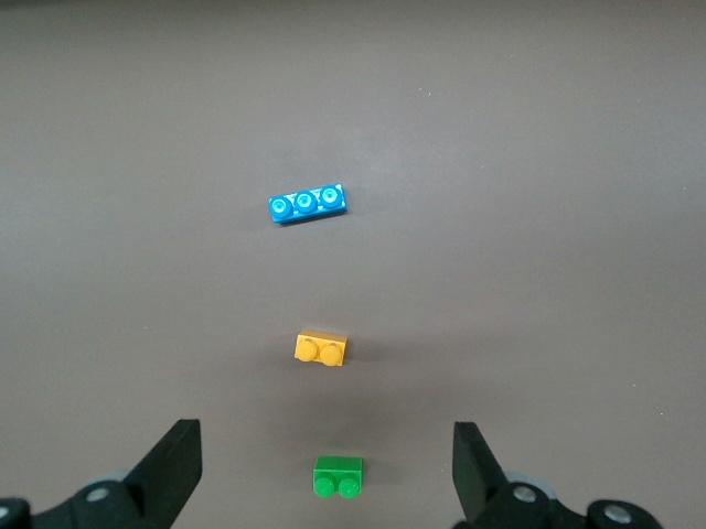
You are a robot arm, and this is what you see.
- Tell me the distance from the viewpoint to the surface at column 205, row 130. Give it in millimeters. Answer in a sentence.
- From the viewpoint of this photo, the surface at column 205, row 130 is 574 mm away.
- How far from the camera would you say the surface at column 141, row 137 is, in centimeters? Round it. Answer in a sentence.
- From the viewpoint of this photo, the surface at column 141, row 137 is 58 cm away.
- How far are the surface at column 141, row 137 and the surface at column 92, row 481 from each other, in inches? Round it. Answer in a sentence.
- A string stretched from the surface at column 141, row 137 to the surface at column 92, row 481 would measure 19 in.
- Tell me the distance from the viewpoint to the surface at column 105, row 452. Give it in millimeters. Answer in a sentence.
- In this image, the depth of the surface at column 105, row 452 is roughly 605 mm.
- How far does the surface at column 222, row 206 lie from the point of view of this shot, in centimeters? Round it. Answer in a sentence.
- The distance from the camera to the surface at column 222, row 206 is 58 cm.
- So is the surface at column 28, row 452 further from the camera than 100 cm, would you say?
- no
